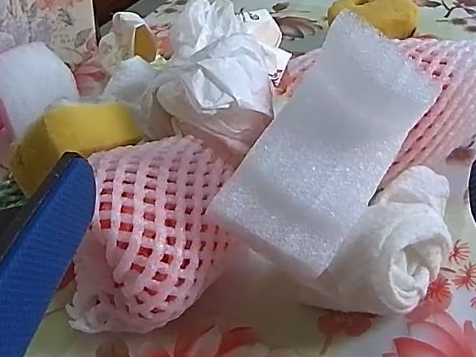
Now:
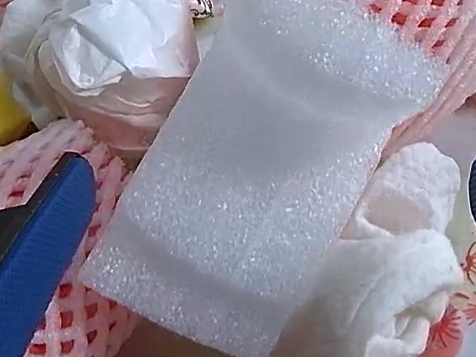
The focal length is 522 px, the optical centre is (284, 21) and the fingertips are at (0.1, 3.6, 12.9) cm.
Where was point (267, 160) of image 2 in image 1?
[337, 139]
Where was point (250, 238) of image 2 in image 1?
[324, 183]
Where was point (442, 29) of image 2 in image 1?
[441, 88]
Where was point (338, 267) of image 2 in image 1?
[370, 217]
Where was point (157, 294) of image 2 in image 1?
[263, 217]
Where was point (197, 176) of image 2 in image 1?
[297, 144]
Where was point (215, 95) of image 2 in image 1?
[308, 104]
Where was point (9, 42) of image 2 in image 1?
[119, 90]
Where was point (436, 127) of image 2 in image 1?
[433, 162]
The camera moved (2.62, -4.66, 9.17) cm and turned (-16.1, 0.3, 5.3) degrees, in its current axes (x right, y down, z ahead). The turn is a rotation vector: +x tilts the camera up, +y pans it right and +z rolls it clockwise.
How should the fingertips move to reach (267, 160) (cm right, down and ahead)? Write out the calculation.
Same point in image 1: (337, 139)
Lens distortion: small
Corrected for the turn = (337, 139) rotated by (16.1, -0.3, -5.3) degrees = (337, -15)
Shift in y = -15 - 160 = -175 px
Pixels from centre = -15 - 21 = -36 px
Depth = (focal length * move down - pixels from centre * move ahead) / shift = (522 * (-4.66) - (-36) * 9.17) / (-175) = (-2432.52 - (-330.12)) / (-175) = -2102.4 / (-175) = 12.0 cm
Right of the camera = (x - centre x) * depth / focal length = (267 - 284) * 12.0 / 522 = -0.4 cm
Down from the camera = (y - centre y) * depth / focal length = (160 - 21) * 12.0 / 522 = 3.2 cm
From the fingertips = (right, down, depth) - fingertips = (-0.4, 3.2, 12.0) - (0.1, 3.6, 12.9) = (-0.5, -0.4, -0.9) cm
Between the fingers? yes
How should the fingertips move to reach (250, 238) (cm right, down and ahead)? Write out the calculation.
Same point in image 1: (324, 183)
Lens distortion: large, but it mostly cancels out here
Corrected for the turn = (324, 183) rotated by (16.1, -0.3, -5.3) degrees = (327, 28)
Shift in y = 28 - 238 = -210 px
Pixels from centre = 28 - 21 = 7 px
Depth = (focal length * move down - pixels from centre * move ahead) / shift = (522 * (-4.66) - 7 * 9.17) / (-210) = (-2432.52 - 64.19) / (-210) = -2496.71 / (-210) = 11.9 cm
Right of the camera ~ -0.8 cm
Down from the camera ~ 5.3 cm
From the fingertips = (right, down, depth) - fingertips = (-0.8, 5.3, 11.9) - (0.1, 3.6, 12.9) = (-0.9, 1.7, -1.0) cm
Between the fingers? maybe
